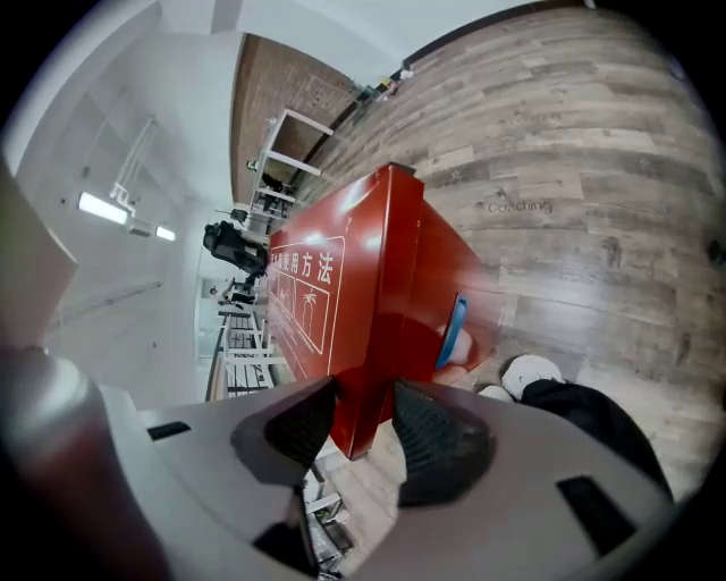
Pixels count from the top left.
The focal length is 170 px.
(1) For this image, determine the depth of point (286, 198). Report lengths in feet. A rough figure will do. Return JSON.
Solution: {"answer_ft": 8}
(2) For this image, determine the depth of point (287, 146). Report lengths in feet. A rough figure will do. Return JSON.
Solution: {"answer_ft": 7}
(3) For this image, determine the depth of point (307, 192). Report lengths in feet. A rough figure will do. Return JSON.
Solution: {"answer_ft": 7}
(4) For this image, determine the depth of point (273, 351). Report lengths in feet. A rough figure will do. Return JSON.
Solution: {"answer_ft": 8}
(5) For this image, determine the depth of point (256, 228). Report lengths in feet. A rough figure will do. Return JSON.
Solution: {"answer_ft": 17}
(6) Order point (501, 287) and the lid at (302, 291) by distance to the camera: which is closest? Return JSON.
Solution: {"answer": "lid at (302, 291)"}
